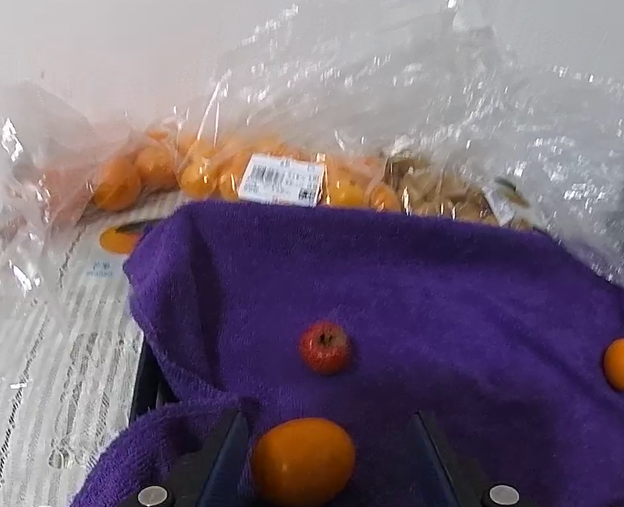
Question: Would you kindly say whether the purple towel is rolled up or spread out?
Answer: The purple towel is spread out.

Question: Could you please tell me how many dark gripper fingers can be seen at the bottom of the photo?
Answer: There are two dark gripper fingers.

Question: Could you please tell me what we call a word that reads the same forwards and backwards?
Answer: A palindrome

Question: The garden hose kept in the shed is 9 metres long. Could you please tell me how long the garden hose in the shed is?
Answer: The garden hose is 9 metres long.

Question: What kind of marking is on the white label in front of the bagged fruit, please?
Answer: A barcode with printed text

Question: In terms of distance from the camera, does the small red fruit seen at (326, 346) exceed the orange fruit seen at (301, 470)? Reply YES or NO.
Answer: YES

